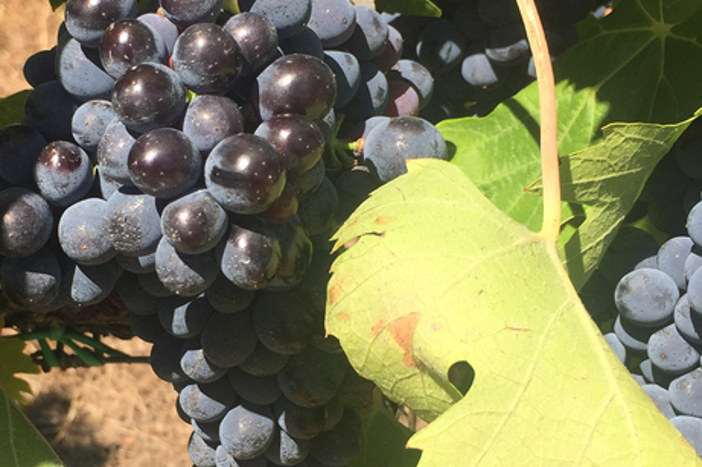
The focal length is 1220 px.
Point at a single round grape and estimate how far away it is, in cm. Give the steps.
Pixel: (244, 174)
Opposite edges: (218, 145), (271, 203)
Apparent size = sqrt((271 - 218)**2 + (203 - 145)**2) = 79 px
Actual size ~ 1.6 cm
Depth = focal length * actual size / apparent size = 1220 * 1.6 / 79 = 24.7 cm
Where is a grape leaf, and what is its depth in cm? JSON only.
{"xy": [523, 417], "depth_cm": 24.7}
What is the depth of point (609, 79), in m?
0.31
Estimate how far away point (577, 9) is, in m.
0.33
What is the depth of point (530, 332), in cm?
25.1
